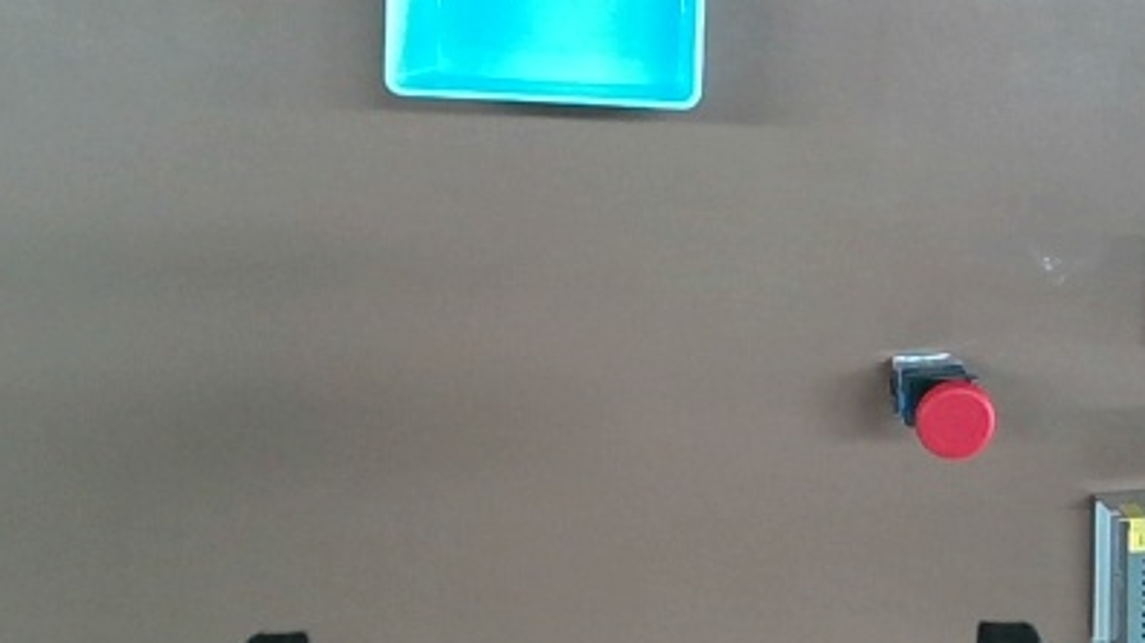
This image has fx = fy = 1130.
**Question:** Find the distance between the red button and the camera. Use mm. Answer in JSON.
**Answer:** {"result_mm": 535}

**Question:** Am I right that the red button is wider than 20mm? Answer in JSON.
**Answer:** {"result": true}

